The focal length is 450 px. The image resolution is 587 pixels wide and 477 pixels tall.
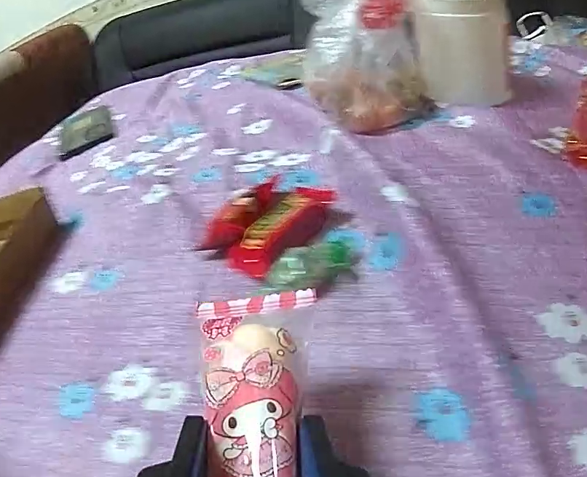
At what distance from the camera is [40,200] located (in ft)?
1.03

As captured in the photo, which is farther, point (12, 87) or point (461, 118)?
point (12, 87)

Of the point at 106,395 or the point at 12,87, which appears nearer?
the point at 106,395

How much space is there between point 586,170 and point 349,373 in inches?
8.54

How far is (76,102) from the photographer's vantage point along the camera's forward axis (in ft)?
5.37

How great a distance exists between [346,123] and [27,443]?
307mm

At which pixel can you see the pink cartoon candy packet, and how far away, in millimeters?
(253, 430), 107 millimeters

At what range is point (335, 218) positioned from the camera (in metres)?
0.26

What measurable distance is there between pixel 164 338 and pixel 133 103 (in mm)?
492

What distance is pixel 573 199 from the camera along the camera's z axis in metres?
0.23

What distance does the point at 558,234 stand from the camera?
21.1 cm

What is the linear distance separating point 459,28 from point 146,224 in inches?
11.21

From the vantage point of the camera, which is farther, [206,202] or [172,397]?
[206,202]

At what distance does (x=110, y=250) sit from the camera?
289mm

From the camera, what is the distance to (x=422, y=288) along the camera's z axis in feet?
0.62

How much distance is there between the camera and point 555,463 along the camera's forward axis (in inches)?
4.79

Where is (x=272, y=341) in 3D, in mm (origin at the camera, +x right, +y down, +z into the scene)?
(-6, 30, 128)

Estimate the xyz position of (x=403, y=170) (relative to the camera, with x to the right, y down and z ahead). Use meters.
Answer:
(0.071, -0.045, 0.282)
